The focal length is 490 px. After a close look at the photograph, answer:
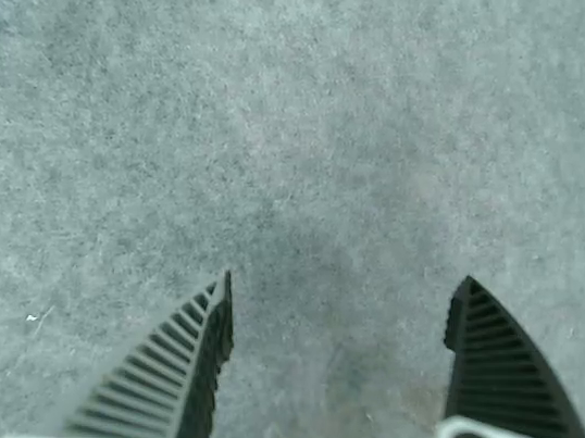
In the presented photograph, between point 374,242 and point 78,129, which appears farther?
point 374,242

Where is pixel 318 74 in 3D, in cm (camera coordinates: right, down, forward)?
(1.0, -5.4, 18.3)

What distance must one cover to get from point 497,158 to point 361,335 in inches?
3.74

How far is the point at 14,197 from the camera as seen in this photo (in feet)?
0.507

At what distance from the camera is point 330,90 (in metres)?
0.186

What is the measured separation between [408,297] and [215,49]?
124mm

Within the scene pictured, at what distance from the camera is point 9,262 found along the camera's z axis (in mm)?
156

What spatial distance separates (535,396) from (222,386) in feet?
0.406

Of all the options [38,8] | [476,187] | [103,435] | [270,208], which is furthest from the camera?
[476,187]

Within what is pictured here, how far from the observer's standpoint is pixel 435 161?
0.204 metres

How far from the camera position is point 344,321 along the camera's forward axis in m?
0.198

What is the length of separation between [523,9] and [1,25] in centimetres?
19.9

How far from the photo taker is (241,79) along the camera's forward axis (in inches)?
6.86

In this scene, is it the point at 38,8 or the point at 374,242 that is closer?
the point at 38,8

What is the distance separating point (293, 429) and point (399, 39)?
15.9 centimetres

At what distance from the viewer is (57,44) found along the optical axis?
153 mm

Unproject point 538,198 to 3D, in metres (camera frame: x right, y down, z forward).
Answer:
(0.109, -0.009, 0.223)

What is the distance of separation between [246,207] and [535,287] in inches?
5.52

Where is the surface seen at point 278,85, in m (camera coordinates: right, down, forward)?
(-0.005, -0.049, 0.179)

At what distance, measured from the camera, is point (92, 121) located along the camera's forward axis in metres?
0.160

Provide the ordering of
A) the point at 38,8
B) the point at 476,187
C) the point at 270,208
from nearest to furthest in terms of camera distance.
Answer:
the point at 38,8 < the point at 270,208 < the point at 476,187

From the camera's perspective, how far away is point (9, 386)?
0.526ft

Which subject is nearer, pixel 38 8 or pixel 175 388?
pixel 175 388
